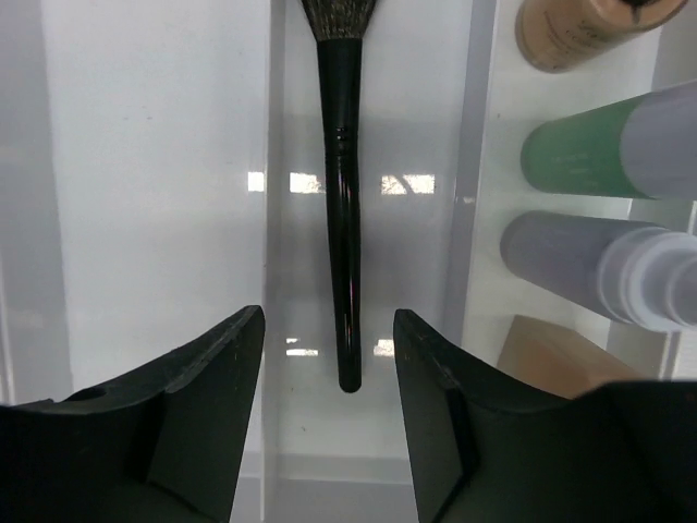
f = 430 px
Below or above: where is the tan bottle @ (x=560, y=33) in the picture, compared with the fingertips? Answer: above
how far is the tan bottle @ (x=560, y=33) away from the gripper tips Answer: 12.8 cm
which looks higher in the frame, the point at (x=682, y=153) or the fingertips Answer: the point at (x=682, y=153)
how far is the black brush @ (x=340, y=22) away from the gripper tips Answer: 11.3 cm
